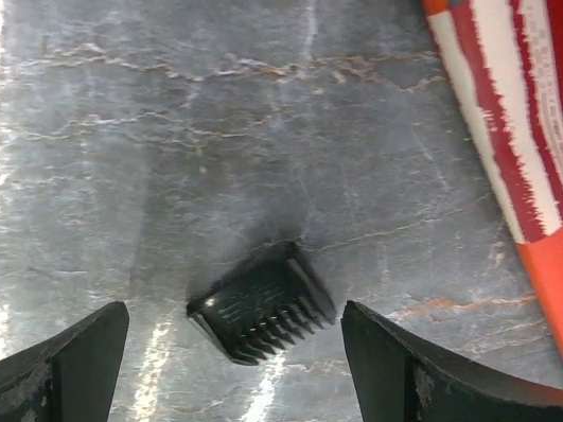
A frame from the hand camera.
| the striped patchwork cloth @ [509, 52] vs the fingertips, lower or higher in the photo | higher |
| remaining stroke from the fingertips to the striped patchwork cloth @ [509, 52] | 3.6 cm |
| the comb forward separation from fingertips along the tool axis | 0.5 cm |
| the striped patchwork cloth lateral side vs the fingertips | right |
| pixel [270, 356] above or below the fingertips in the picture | below |
